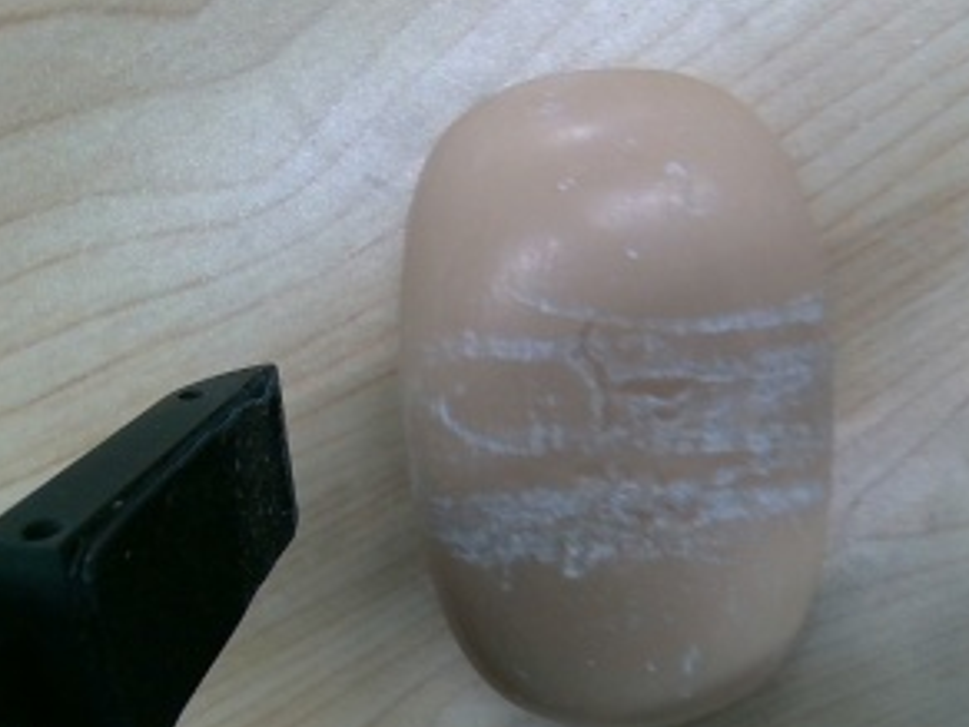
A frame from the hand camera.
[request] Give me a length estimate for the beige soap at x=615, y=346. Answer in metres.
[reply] 0.084 m
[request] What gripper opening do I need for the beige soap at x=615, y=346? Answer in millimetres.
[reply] 54 mm
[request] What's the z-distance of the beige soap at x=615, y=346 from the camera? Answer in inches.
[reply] 3.4 in
